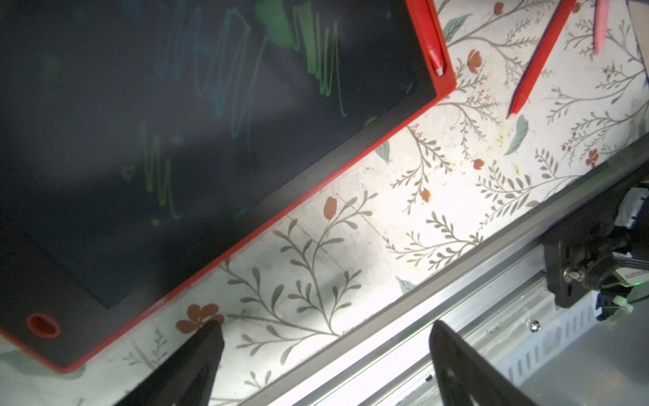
**Lateral offset, tool tip to the red stylus at pixel (546,40)? Use a full sentence.**
Centering the tool tip on the red stylus at pixel (546,40) calls for a sideways translation of 14.3 cm right.

**how far forward must the claw go to be level with the floral table cover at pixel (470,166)
Use a full sentence.**
To be level with the floral table cover, the gripper must still advance 7.6 cm.

**What is the depth gap between the gripper fingertips and the red stylus at pixel (546,40), along the approach direction only? Use a full sentence.**
The remaining forward travel before the fingers are even with the red stylus at pixel (546,40) is 11.2 cm.

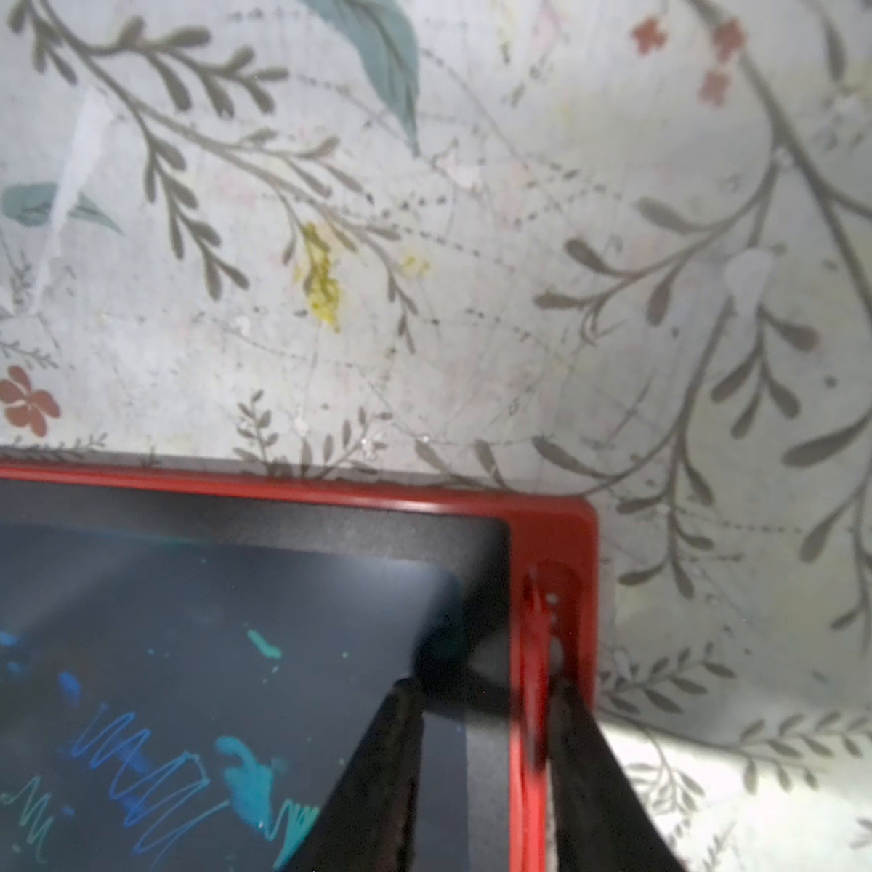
**Lateral offset, tool tip to the tablet? Use a full sentence.**
Centering the tool tip on the tablet calls for a sideways translation of 8.7 cm left.

**how far forward must the claw go to be level with the tablet
Use a full sentence.**
To be level with the tablet, the gripper must still advance 1.5 cm.

